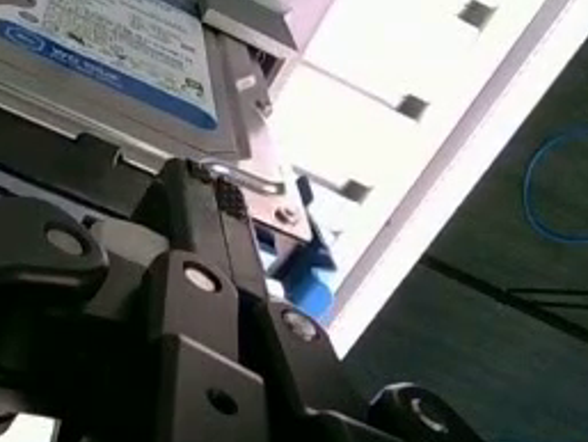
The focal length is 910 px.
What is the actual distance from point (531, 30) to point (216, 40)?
0.431ft

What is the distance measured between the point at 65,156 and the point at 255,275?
0.202ft

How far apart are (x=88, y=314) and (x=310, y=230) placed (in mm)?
102

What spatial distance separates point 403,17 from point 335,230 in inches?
3.52

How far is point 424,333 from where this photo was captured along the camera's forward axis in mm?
1425

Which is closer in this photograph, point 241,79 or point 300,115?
point 241,79

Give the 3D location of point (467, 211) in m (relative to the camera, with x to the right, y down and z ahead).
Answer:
(0.237, -0.011, 1.333)

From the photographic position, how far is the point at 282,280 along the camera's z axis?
19.9 cm

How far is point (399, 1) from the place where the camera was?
33.7 cm

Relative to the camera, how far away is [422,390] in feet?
0.41

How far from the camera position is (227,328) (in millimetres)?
113

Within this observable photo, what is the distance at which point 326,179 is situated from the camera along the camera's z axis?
14.61 inches

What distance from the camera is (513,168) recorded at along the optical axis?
51.56 inches

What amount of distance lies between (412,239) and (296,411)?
0.28 metres

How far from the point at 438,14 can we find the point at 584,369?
1.26 m

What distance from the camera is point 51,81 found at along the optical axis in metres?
0.19

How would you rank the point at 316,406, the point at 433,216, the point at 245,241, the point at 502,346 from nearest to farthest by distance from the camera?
1. the point at 316,406
2. the point at 245,241
3. the point at 433,216
4. the point at 502,346

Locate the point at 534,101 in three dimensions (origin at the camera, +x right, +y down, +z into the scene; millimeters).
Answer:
(88, -44, 365)

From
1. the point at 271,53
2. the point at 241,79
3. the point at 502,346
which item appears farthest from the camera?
the point at 502,346

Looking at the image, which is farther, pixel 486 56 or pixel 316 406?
pixel 486 56

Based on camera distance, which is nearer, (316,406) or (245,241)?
(316,406)

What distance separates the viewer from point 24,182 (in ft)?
0.59

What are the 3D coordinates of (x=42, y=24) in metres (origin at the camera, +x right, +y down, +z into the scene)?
(-0.060, -0.048, 0.214)
